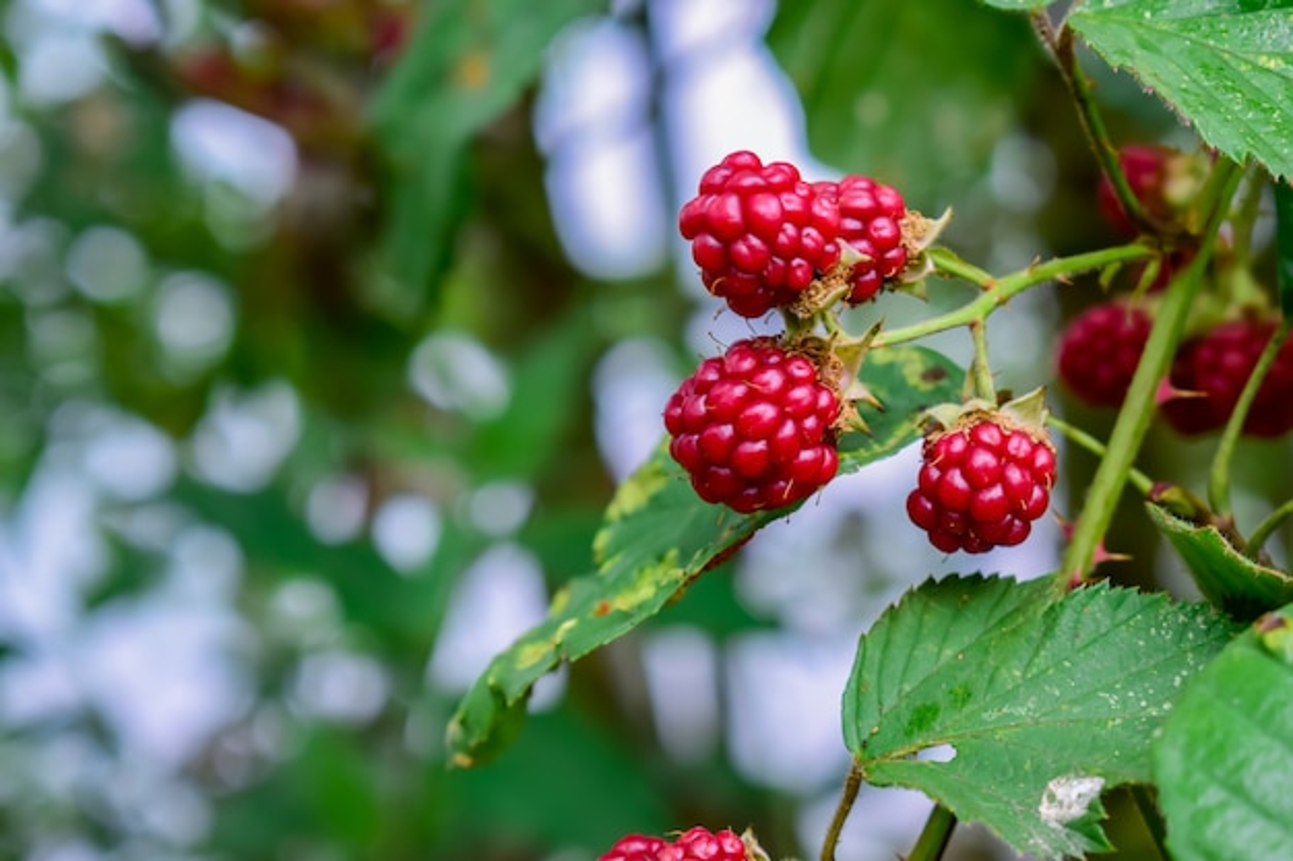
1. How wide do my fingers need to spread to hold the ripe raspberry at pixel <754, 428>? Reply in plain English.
The ripe raspberry at pixel <754, 428> measures 1.7 cm across.
